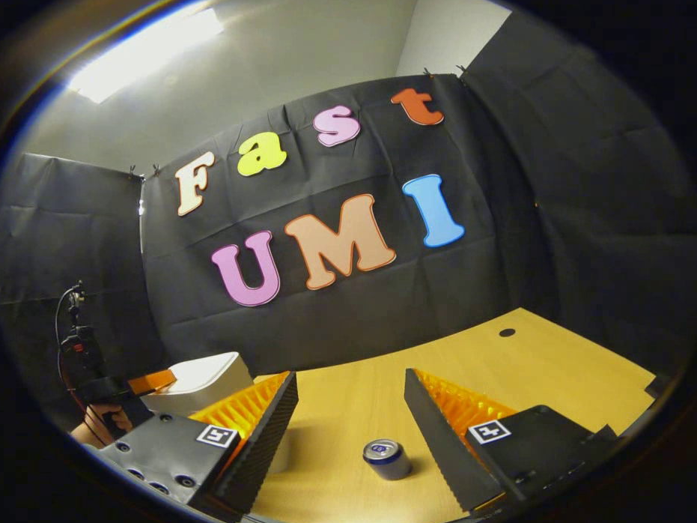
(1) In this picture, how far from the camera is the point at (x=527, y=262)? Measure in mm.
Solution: about 810 mm
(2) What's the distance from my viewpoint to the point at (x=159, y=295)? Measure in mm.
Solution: about 1030 mm
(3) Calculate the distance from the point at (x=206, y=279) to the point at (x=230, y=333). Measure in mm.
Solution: about 306 mm
